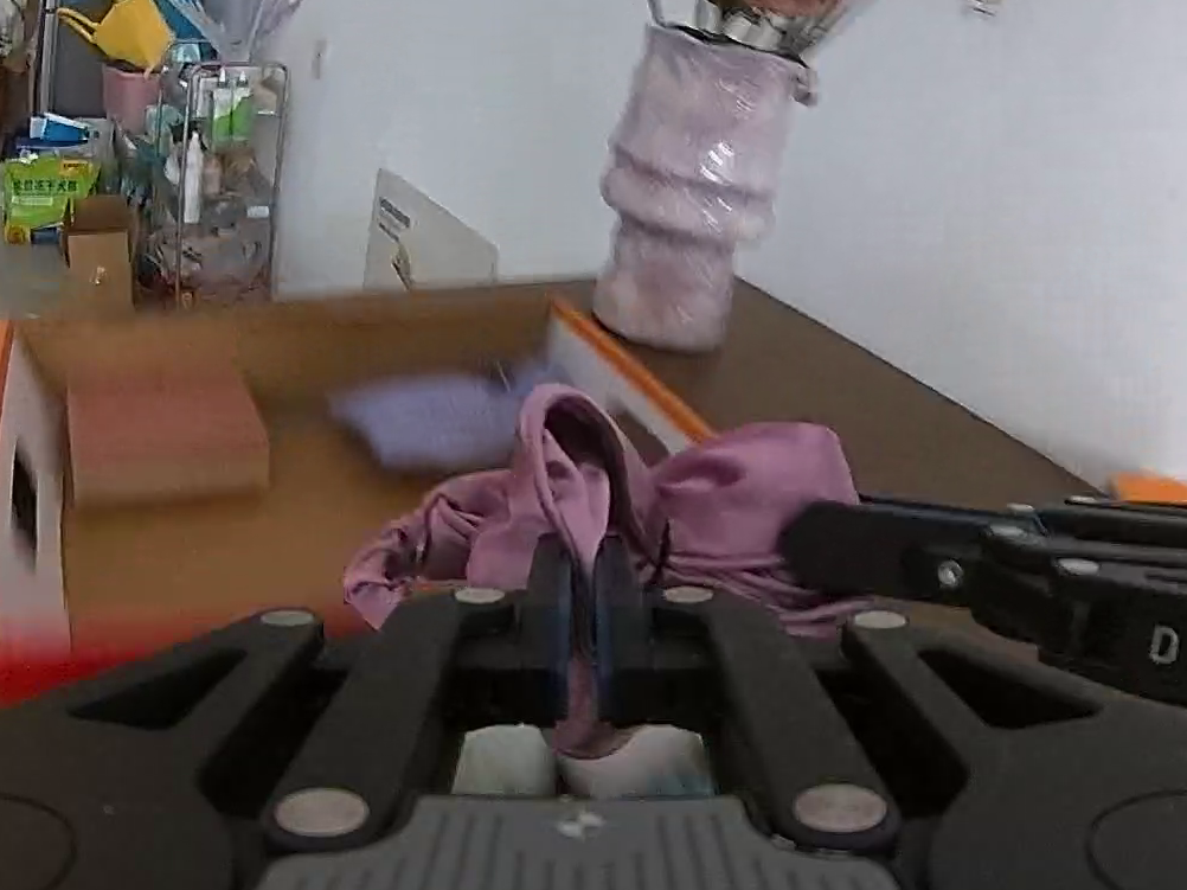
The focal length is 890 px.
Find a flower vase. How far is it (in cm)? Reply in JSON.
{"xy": [698, 139], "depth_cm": 61.8}
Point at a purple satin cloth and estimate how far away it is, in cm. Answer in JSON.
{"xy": [573, 471], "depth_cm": 15.3}
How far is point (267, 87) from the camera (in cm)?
190.2
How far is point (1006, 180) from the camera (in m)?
0.660
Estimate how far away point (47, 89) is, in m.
2.465
